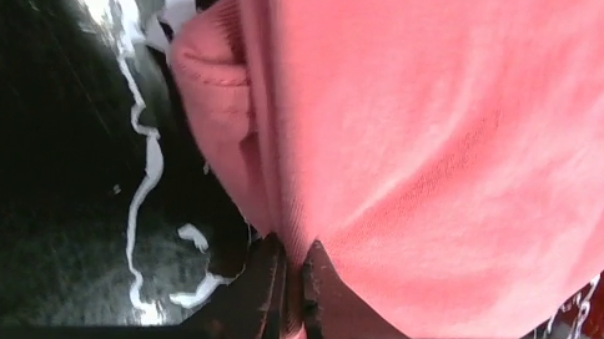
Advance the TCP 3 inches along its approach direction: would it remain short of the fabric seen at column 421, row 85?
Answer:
No
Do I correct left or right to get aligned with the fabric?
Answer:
Going by the photo, right.
